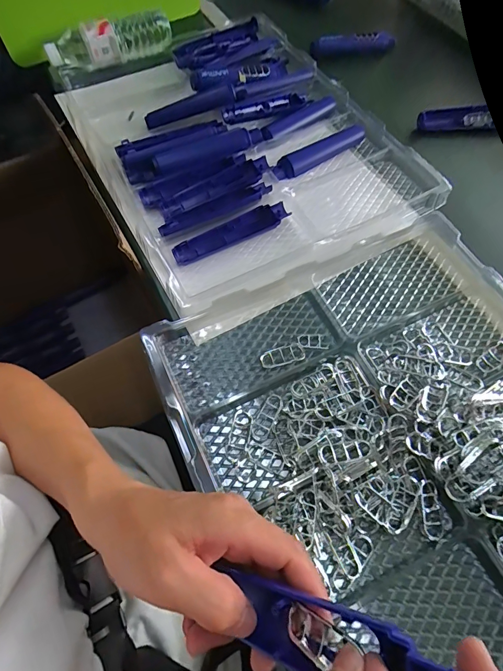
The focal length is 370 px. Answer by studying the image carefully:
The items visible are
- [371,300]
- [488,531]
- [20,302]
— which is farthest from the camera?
[20,302]

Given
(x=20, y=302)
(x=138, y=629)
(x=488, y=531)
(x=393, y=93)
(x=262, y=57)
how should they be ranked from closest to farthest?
(x=138, y=629) → (x=488, y=531) → (x=262, y=57) → (x=20, y=302) → (x=393, y=93)

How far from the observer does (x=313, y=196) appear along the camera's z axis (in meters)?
0.546

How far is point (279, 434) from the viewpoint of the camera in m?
0.392

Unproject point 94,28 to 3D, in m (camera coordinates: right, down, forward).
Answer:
(-0.269, -0.526, 0.637)

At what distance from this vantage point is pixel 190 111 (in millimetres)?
604

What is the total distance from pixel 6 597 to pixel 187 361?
0.812ft

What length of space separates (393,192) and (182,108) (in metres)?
0.362

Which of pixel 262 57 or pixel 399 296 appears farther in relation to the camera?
pixel 262 57

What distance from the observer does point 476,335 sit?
0.456 metres

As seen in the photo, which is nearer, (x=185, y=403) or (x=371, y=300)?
(x=185, y=403)

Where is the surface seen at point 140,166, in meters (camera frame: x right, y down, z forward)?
(-0.160, -0.242, 0.535)

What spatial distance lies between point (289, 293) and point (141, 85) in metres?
0.502

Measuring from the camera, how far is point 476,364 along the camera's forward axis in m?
0.435

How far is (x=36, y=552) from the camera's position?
26.4 cm

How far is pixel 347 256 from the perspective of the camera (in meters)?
0.489

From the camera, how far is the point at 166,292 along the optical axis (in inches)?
17.62

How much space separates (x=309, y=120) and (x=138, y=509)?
634 millimetres

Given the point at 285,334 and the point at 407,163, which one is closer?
the point at 285,334

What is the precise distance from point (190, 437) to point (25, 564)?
0.549 feet

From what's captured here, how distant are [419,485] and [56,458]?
0.327 metres

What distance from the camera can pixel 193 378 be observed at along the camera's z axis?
16.52 inches

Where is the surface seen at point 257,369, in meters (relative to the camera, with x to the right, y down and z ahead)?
(0.007, 0.039, 0.428)
